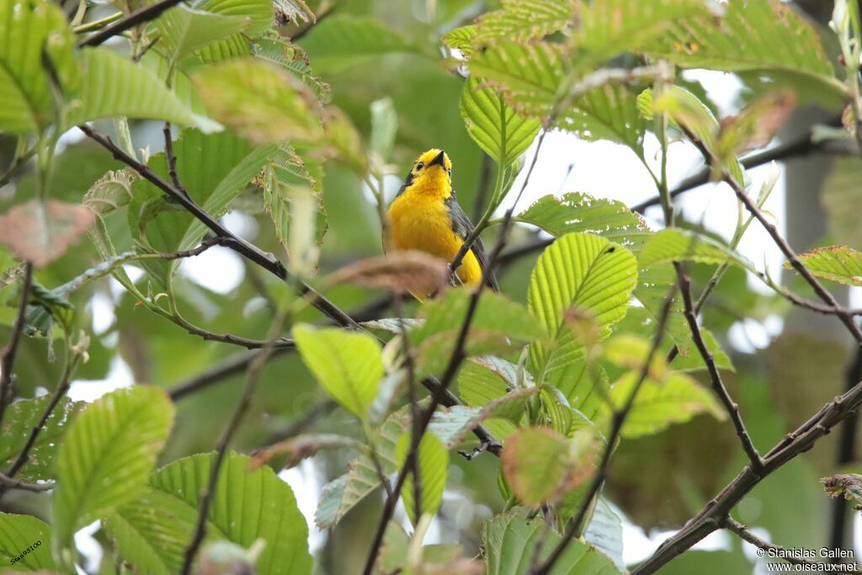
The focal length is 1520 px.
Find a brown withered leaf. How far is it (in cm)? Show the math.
Position in the image: (397, 273)
Opposite edges: (332, 275), (448, 273)
Span in the image = √((448 - 332)² + (275 - 273)²) = 116 px
Physical span ≈ 4.8 cm
Depth = focal length · physical span / span in the image = 1520 · 4.8 / 116 = 62.9 cm
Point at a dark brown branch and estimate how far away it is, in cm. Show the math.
Position in the image: (223, 231)
Opposite edges: (81, 125), (358, 327)
Span in the image = √((358 - 81)² + (327 - 125)²) = 343 px
Physical span ≈ 19.3 cm
Depth = focal length · physical span / span in the image = 1520 · 19.3 / 343 = 85.5 cm
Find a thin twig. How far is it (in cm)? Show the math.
Position in the image: (715, 372)
Opposite edges: (674, 262), (757, 471)
Span in the image = √((757 - 674)² + (471 - 262)²) = 225 px
Physical span ≈ 11.8 cm
Depth = focal length · physical span / span in the image = 1520 · 11.8 / 225 = 79.7 cm
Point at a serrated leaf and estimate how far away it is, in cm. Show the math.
Position in the image: (585, 291)
Opposite edges: (563, 393), (593, 236)
Span in the image = √((593 - 563)² + (393 - 236)²) = 160 px
Physical span ≈ 8.7 cm
Depth = focal length · physical span / span in the image = 1520 · 8.7 / 160 = 82.6 cm
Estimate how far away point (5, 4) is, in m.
0.679
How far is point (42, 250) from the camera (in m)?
0.637
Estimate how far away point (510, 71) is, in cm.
71.6
